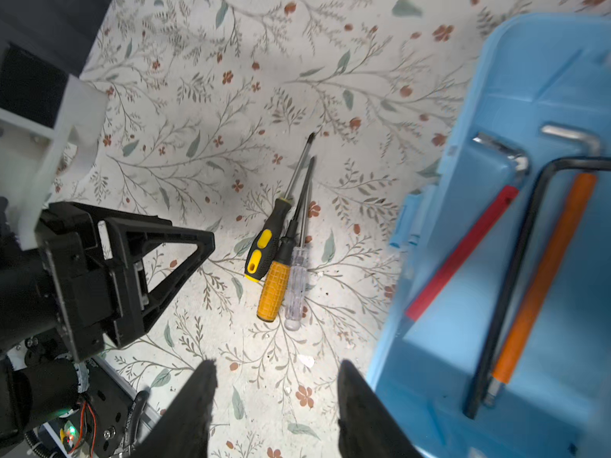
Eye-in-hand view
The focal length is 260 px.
Looking at this frame, how far are the fingertips from the red-sleeved hex key at pixel 462,249?
0.197 meters
Estimate the distance from the fingertips to the orange-sleeved hex key at pixel 547,261.
0.227 meters
Along the approach axis only, how far from the fingertips to the black hex key at pixel 518,263?
0.104 meters
Need the left-right offset of the black hex key at pixel 518,263 wrt the fingertips.
Right by 0.189 meters
